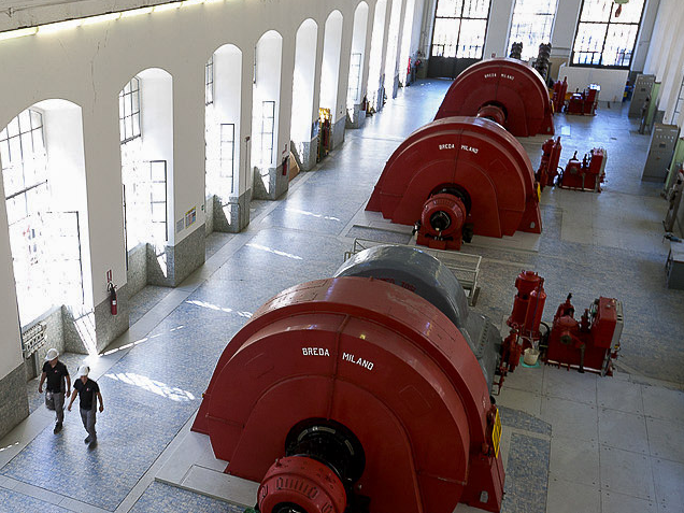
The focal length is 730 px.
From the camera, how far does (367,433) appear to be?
7279mm

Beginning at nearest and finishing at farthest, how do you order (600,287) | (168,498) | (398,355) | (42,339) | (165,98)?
(398,355), (168,498), (42,339), (165,98), (600,287)

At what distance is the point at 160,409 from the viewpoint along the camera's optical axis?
9.81 metres

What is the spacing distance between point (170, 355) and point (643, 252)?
10361mm

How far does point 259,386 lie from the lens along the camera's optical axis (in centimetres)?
739

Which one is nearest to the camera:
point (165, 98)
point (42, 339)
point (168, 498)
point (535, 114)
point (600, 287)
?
point (168, 498)

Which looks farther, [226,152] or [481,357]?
[226,152]

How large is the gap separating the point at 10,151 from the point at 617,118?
80.4ft

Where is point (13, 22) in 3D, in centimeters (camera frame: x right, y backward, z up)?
(-372, -759, 268)

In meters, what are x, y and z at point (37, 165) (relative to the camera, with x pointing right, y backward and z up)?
(-4.36, -9.72, 1.31)

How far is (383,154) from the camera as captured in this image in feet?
73.5

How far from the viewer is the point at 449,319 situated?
8.38m

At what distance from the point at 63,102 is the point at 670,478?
8.83 meters

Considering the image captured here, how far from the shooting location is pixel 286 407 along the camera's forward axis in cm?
729

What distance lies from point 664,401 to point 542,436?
2.13m

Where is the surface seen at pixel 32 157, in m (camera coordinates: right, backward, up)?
(-4.38, -9.60, 1.40)

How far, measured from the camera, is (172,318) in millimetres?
12210

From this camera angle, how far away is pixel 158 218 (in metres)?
13.0

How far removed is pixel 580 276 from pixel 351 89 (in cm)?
1236

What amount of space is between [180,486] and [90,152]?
4.77 metres

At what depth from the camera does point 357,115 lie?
84.7 ft

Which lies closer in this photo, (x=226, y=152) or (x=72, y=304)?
(x=72, y=304)

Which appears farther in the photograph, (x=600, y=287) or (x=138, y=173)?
(x=600, y=287)
